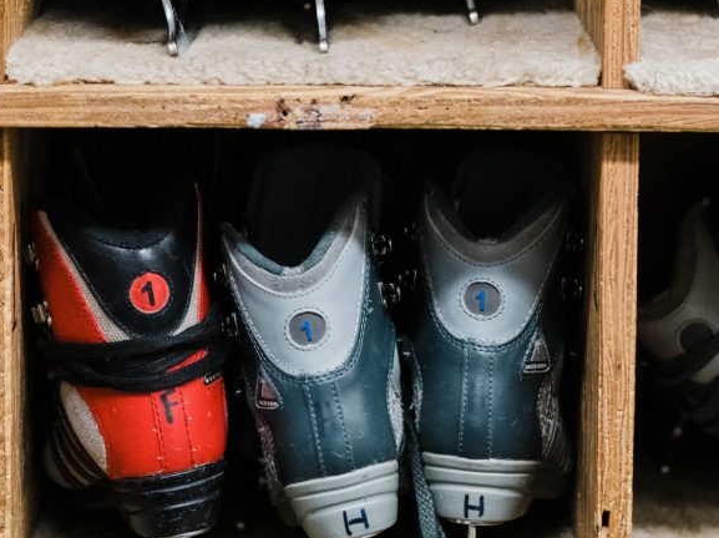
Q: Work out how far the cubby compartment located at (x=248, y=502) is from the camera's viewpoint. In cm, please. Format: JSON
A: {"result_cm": 125.5}
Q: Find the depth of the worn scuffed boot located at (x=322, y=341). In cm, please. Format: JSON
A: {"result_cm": 112.9}
